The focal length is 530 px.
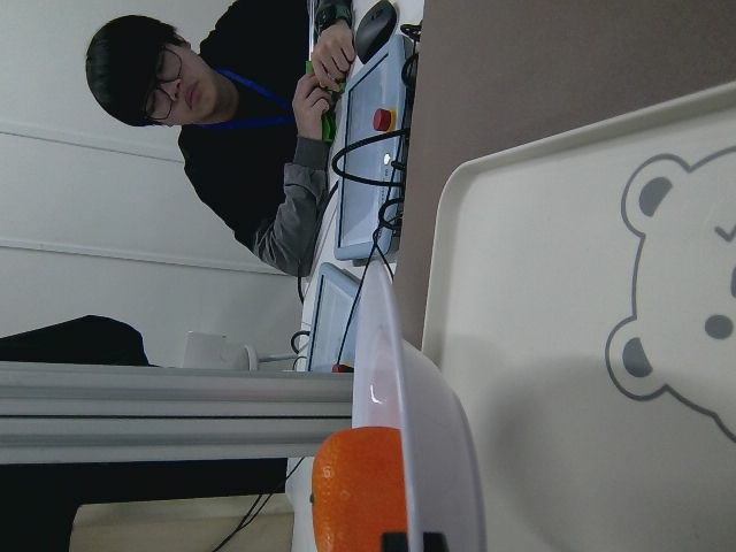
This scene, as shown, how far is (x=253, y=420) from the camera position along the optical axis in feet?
1.31

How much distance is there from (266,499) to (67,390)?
82.7 centimetres

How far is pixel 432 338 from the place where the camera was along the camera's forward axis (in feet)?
1.25

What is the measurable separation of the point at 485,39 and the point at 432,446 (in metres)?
0.30

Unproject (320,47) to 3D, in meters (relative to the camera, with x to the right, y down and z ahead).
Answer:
(-0.093, -0.427, 1.001)

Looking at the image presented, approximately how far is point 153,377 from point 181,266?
2068 mm

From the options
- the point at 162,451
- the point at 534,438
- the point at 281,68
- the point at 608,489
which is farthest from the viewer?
the point at 281,68

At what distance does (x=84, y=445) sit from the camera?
35.5 centimetres

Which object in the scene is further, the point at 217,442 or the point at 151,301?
the point at 151,301

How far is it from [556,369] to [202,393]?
0.810 ft

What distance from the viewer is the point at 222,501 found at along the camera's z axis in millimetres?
1071

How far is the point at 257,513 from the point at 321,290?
48.2cm

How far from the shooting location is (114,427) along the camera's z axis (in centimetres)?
36.1

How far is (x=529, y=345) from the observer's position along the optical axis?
11.47 inches

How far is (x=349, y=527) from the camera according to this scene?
0.18 m

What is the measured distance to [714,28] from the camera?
8.27 inches

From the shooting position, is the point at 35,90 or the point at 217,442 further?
the point at 35,90

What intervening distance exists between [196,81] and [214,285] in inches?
55.82

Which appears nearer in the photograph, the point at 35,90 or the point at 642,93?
the point at 642,93

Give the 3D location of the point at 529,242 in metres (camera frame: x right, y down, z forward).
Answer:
(0.090, -0.018, 0.301)

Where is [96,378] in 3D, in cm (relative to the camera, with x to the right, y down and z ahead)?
(-18.5, 7.1, 35.9)

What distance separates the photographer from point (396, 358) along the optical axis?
17.4cm

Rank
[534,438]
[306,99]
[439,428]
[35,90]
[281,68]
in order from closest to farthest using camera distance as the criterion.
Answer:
[439,428]
[534,438]
[306,99]
[281,68]
[35,90]
